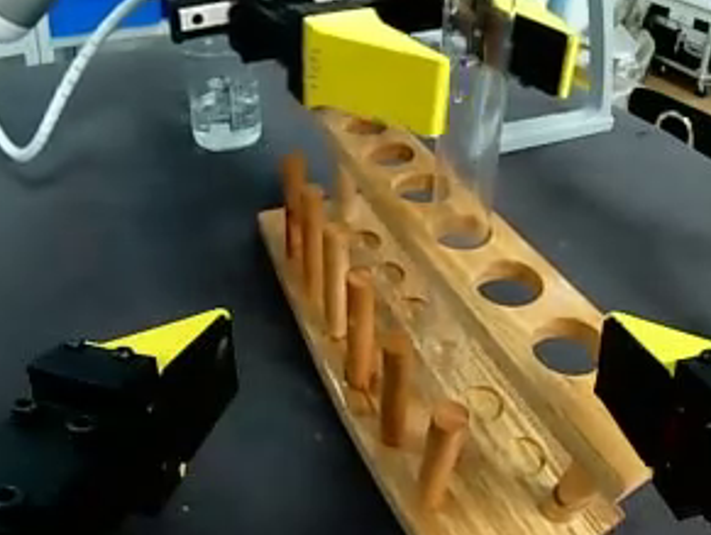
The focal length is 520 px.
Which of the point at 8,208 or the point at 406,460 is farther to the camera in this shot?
the point at 8,208

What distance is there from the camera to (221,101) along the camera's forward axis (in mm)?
365

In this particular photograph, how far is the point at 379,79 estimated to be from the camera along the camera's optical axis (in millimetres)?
131

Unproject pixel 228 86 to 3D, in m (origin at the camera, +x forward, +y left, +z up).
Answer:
(0.359, 0.097, 0.130)

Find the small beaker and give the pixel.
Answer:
(223, 94)

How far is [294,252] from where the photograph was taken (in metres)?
0.266

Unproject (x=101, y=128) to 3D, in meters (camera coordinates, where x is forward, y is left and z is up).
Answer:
(0.425, 0.239, 0.114)

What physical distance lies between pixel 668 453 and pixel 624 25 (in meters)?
3.362

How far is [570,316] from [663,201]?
0.266 meters

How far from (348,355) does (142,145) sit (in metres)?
0.296

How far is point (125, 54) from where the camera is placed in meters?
0.585

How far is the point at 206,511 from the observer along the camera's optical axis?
0.597 feet

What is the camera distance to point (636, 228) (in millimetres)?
317

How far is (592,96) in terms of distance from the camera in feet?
1.371

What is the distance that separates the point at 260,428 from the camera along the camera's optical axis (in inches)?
8.44

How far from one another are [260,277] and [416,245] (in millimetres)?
134

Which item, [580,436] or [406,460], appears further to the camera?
[406,460]

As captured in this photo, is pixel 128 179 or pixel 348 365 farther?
pixel 128 179
